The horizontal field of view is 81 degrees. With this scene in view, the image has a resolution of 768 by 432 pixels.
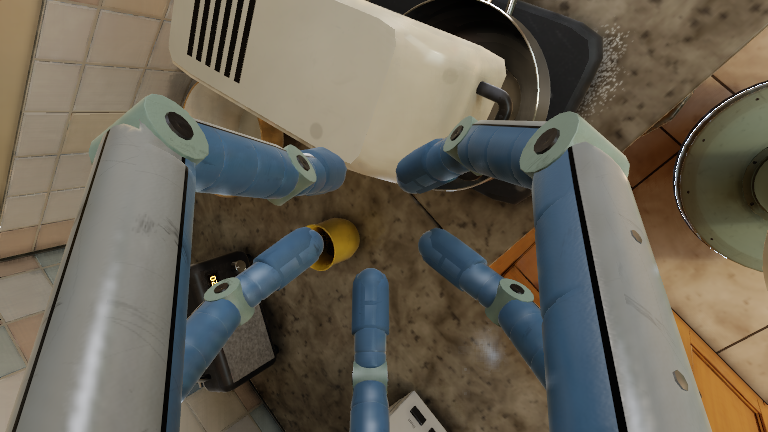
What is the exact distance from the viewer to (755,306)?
126.0 cm

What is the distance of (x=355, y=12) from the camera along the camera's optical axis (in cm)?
33.4

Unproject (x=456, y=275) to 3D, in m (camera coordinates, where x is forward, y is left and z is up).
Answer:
(0.162, -0.026, -0.021)

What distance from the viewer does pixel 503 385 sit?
718 millimetres

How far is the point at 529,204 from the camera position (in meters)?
0.640

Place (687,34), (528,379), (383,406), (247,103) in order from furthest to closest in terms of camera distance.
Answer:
(528,379) > (687,34) > (247,103) > (383,406)

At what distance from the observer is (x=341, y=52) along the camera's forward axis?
0.347 m

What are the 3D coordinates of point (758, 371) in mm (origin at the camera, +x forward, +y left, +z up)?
(1286, -1071, -445)

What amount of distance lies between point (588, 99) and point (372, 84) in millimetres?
363

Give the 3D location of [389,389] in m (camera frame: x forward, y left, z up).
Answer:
(0.846, -0.010, -0.326)

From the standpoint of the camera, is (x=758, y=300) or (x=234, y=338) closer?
(x=234, y=338)

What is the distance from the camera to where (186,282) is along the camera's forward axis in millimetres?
60

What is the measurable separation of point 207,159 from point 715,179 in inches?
48.82

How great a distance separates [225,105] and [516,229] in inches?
23.79

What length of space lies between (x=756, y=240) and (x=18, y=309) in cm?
157.5

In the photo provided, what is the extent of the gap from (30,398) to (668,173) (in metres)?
1.537

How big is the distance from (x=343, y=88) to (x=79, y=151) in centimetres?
74.0

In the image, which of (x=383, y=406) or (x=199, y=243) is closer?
(x=383, y=406)

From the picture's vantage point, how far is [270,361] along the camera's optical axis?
3.127 ft

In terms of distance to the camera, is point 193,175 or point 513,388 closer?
point 193,175

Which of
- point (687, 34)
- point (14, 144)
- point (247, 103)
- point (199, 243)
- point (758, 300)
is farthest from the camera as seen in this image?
point (758, 300)

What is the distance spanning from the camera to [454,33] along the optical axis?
0.556 m

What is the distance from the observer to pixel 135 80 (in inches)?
31.95
